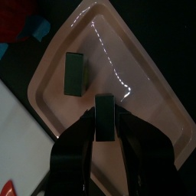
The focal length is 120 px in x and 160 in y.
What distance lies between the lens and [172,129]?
0.174 meters

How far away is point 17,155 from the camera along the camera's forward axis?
7.23 inches

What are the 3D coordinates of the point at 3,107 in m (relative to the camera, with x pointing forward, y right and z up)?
(0.177, -0.143, -0.010)

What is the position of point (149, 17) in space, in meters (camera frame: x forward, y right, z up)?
(0.159, 0.067, 0.081)

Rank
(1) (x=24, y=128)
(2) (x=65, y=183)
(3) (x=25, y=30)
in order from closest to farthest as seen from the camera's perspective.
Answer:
(2) (x=65, y=183)
(3) (x=25, y=30)
(1) (x=24, y=128)

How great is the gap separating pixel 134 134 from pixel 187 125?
131 millimetres

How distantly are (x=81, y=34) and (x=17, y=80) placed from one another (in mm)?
107

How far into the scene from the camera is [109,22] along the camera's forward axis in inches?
6.27

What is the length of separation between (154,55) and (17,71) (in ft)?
0.643

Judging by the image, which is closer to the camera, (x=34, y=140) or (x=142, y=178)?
(x=142, y=178)

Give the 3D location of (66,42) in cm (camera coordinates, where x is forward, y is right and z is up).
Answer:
(15.7, -4.3, 5.5)

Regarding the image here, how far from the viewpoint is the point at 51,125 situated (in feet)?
0.561

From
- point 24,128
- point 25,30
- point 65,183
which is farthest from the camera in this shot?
point 24,128

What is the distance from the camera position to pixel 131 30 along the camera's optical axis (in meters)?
0.161

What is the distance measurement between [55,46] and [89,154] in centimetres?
11.1

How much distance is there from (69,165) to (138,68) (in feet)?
0.439

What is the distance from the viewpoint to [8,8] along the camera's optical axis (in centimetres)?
11.1

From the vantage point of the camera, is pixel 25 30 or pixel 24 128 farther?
pixel 24 128

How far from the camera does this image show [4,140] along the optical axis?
18.2cm

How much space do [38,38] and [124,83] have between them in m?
0.129

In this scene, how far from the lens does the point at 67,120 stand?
0.177 m

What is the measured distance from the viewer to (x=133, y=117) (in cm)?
10.6

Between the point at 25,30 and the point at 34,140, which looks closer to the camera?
the point at 25,30
